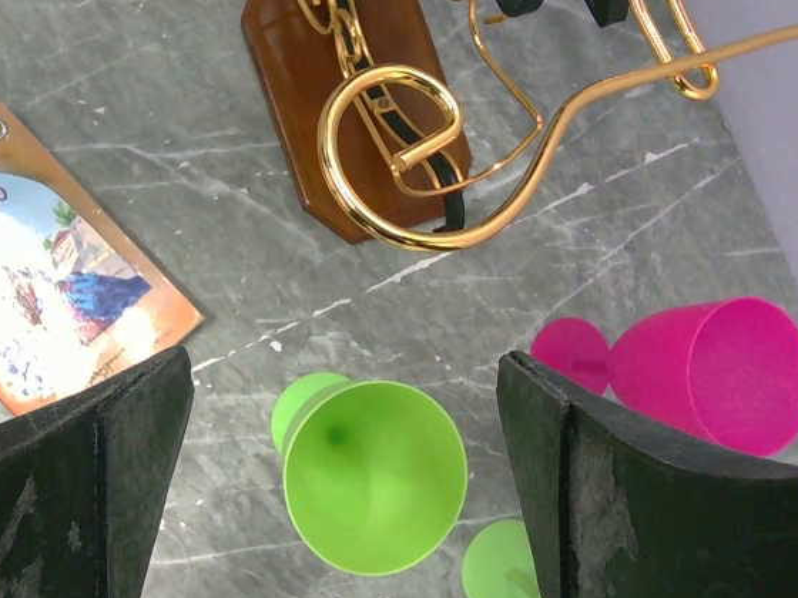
(1) Shove the pink goblet at x=704, y=375 toward the upright lime green goblet at x=369, y=474: does it go left or right in this picture?
Solution: left
(2) If the gripper were lined up over the upright lime green goblet at x=369, y=474 but meant to reach the pink goblet at x=704, y=375, which way should it shift in the image, left or right?
Solution: right
(3) With y measured downward from the top of the image, whose center has the lower y number, the upright lime green goblet at x=369, y=474 or the pink goblet at x=704, y=375?
Solution: the pink goblet
(4) With y pointing up, when moving the mouse from the pink goblet at x=704, y=375 to the upright lime green goblet at x=369, y=474, is the vertical offset negative or positive?
Solution: negative
